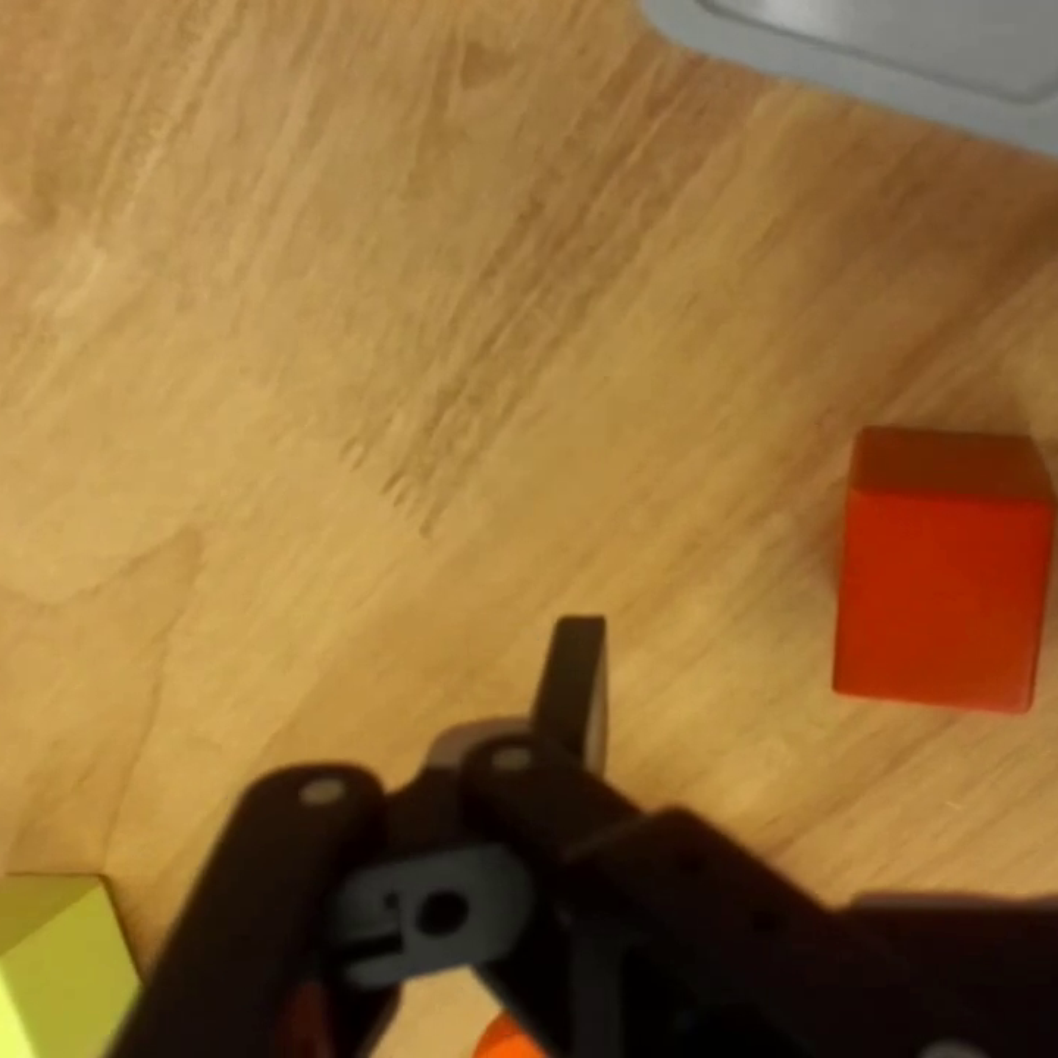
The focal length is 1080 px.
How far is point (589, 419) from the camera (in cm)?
18.5
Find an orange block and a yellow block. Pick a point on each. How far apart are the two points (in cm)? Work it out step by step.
Orange block: pixel (944, 588), depth ≈ 14.7 cm
Yellow block: pixel (21, 970), depth ≈ 22.3 cm
Offset in the image plane ≈ 19.1 cm
Depth offset = 22.3 - 14.7 = 7.6 cm
Straight-line distance = sqrt(offset in the image plane^2 + depth offset^2) = sqrt(19.1^2 + 7.6^2) = 20.6 cm
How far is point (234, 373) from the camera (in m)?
0.195
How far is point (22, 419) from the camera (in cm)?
20.7
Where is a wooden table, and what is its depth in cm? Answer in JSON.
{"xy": [322, 369], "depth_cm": 19.2}
